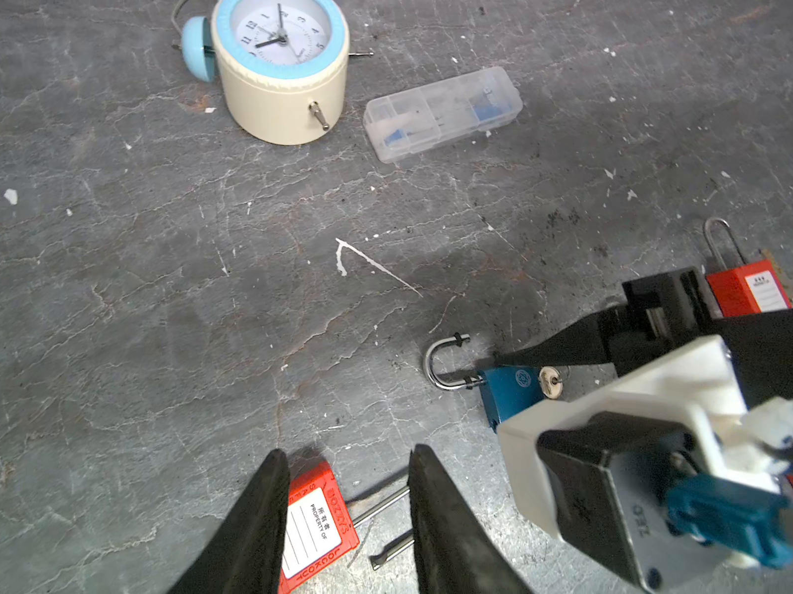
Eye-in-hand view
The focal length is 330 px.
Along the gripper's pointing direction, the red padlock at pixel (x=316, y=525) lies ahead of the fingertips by 39mm.
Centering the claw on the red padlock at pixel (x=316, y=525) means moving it 15mm to the left and 93mm down.
